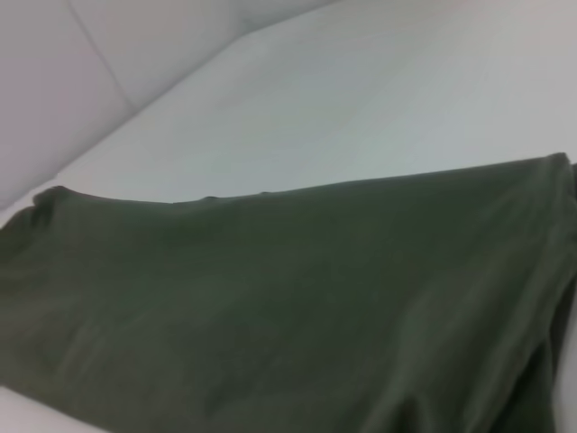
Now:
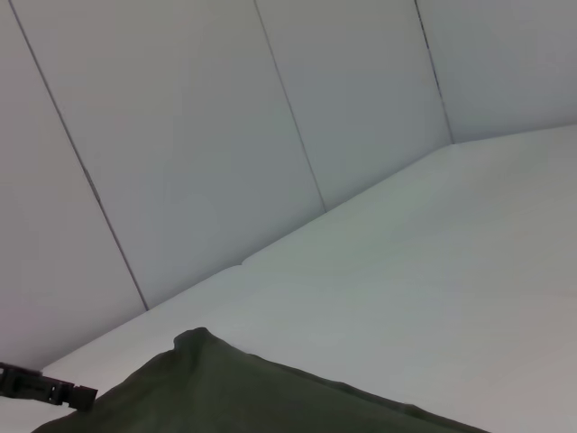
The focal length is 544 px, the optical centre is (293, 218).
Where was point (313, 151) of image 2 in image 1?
[109, 52]
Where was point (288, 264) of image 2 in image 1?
[101, 165]
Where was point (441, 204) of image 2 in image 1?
[238, 85]
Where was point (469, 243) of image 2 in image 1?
[258, 110]
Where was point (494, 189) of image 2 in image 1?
[282, 64]
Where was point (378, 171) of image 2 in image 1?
[182, 68]
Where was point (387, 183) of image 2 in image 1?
[193, 78]
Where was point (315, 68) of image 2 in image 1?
out of view
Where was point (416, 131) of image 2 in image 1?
[213, 23]
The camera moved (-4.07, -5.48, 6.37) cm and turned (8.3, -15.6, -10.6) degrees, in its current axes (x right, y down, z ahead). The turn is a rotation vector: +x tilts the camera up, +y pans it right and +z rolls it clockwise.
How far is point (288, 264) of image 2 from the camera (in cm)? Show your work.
Same point in image 1: (101, 165)
Lens distortion: small
Corrected for the turn = (101, 165) rotated by (-8.3, 15.6, 10.6) degrees = (262, 226)
Parallax in y = 226 - 264 = -38 px
Pixels from centre = 226 - 218 = 8 px
Depth = (focal length * move down - pixels from centre * move ahead) / parallax = (544 * (-5.48) - 8 * 6.37) / (-38) = (-2981.12 - 50.96) / (-38) = -3032.08 / (-38) = 79.8 cm
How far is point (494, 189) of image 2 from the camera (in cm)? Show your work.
Same point in image 1: (282, 64)
Lens distortion: small
Corrected for the turn = (282, 64) rotated by (-8.3, 15.6, 10.6) degrees = (453, 157)
Parallax in x = 453 - 494 = -41 px
Pixels from centre = 453 - 293 = 160 px
Depth = (focal length * move right - pixels from centre * move ahead) / parallax = (544 * (-4.07) - 160 * 6.37) / (-41) = (-2214.08 - 1019.2) / (-41) = -3233.28 / (-41) = 78.9 cm
